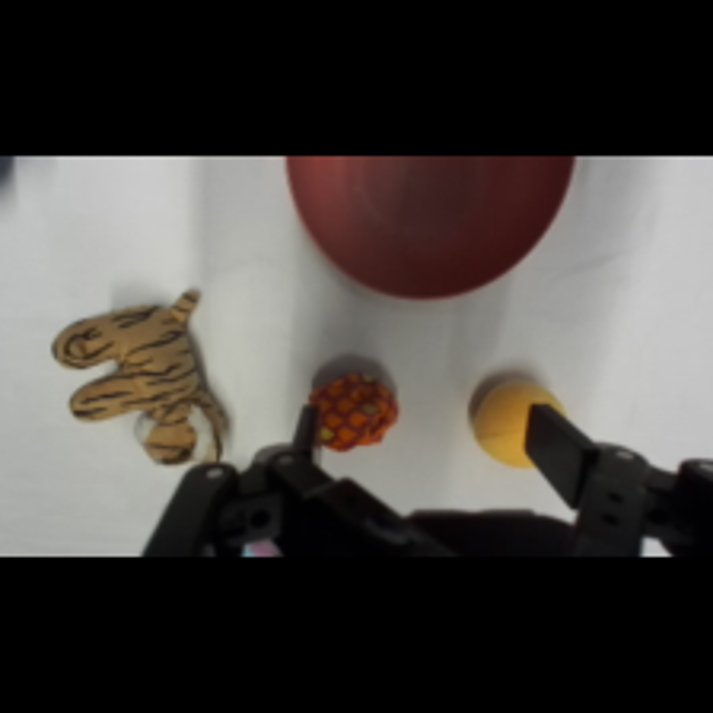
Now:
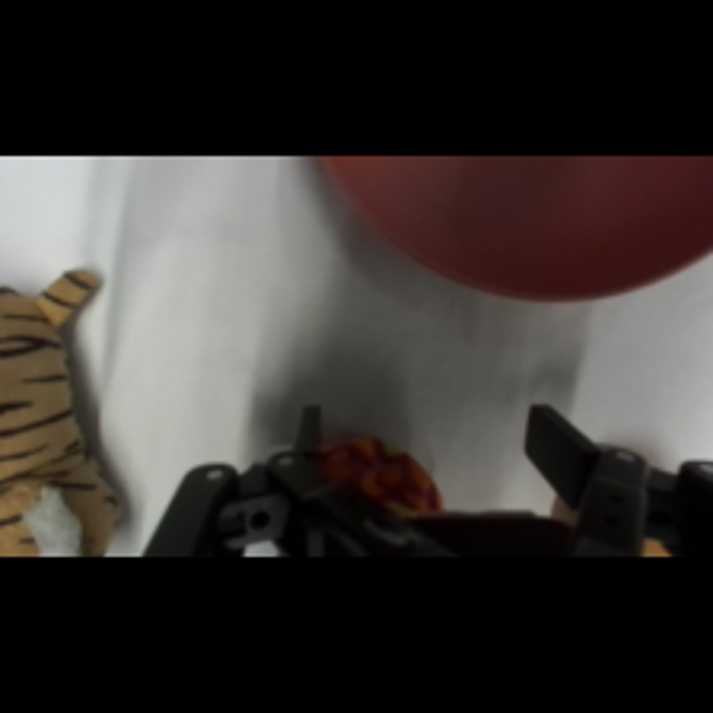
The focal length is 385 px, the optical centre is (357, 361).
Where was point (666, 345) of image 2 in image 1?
[532, 306]
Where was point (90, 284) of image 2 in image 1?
[194, 298]
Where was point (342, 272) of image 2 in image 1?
[332, 278]
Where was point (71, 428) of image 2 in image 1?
[196, 376]
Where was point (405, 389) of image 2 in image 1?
[375, 344]
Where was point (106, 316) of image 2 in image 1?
[204, 314]
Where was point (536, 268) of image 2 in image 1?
[433, 276]
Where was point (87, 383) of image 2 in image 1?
[198, 352]
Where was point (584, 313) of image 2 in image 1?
[479, 291]
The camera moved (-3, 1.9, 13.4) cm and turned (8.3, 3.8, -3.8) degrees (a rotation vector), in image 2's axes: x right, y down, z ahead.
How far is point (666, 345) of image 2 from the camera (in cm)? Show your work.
In image 1: (532, 306)
Lens distortion: small
Corrected for the turn = (532, 306) rotated by (-8.3, -3.8, 3.8) degrees = (502, 373)
Disparity in x = 502 - 666 = -164 px
Pixels from centre = 502 - 357 = 145 px
Depth = (focal length · move right - pixels from centre · move ahead) / disparity = (385 · (-3) - 145 · 13.4) / (-164) = (-1155 - 1943) / (-164) = -3098 / (-164) = 18.9 cm
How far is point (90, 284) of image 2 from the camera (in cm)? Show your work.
In image 1: (194, 298)
Lens distortion: small
Corrected for the turn = (194, 298) rotated by (-8.3, -3.8, 3.8) degrees = (169, 342)
Disparity in x = 169 - 90 = 79 px
Pixels from centre = 169 - 357 = -188 px
Depth = (focal length · move right - pixels from centre · move ahead) / disparity = (385 · (-3) - (-188) · 13.4) / 79 = (-1155 - (-2519.2)) / 79 = 1364.2 / 79 = 17.3 cm
